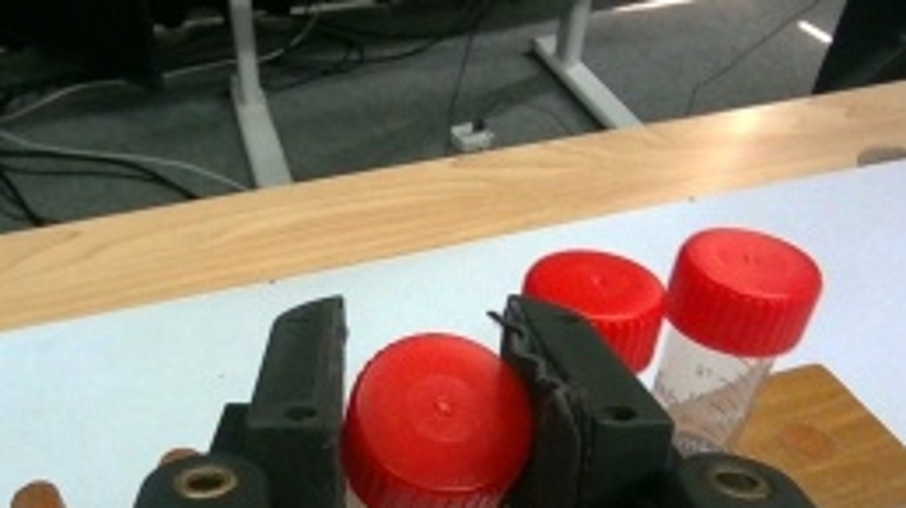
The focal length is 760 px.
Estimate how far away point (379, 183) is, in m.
0.40
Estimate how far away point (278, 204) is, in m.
0.39
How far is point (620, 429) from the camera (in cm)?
7.0
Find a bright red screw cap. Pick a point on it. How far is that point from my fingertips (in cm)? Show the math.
Where the fingertips would meet: pixel (418, 388), depth: about 11.4 cm
Bright red screw cap: pixel (746, 278), depth: about 11.1 cm
Ahead = object depth - fingertip depth = 11.1 - 11.4 = -0.3 cm
Right of the fingertips: about 4.8 cm
Down from the fingertips: about -1.6 cm
Straight-line distance = sqrt(ahead^2 + right^2 + down^2) = sqrt((-0.3)^2 + 4.8^2 + (-1.6)^2) = 5.1 cm
